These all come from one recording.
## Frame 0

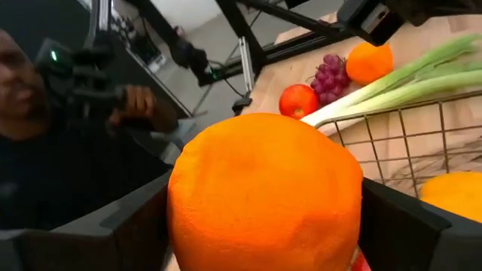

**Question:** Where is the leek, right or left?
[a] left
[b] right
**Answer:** b

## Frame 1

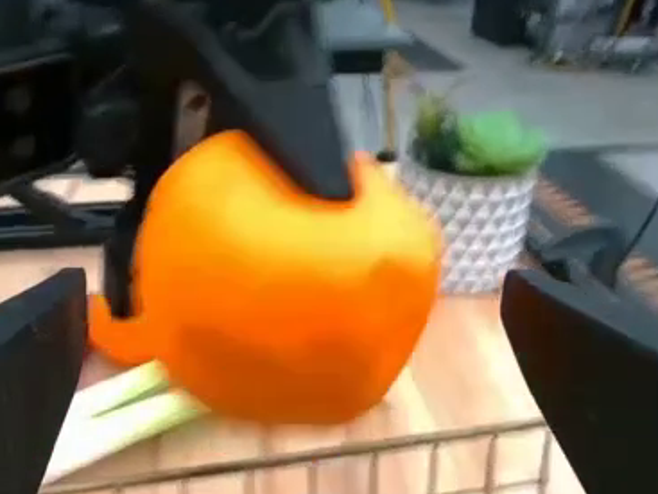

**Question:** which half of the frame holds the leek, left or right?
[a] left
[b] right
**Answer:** a

